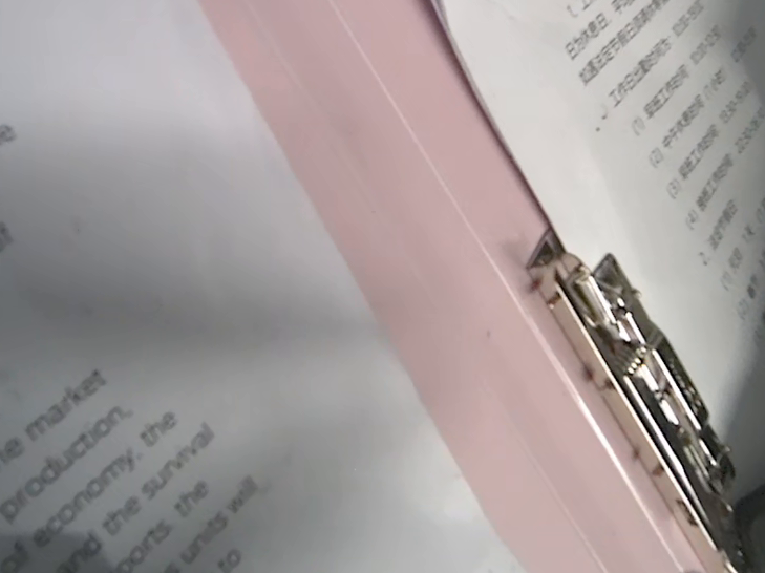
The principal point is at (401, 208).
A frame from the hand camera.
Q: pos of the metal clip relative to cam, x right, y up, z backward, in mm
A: (42, -18, -163)
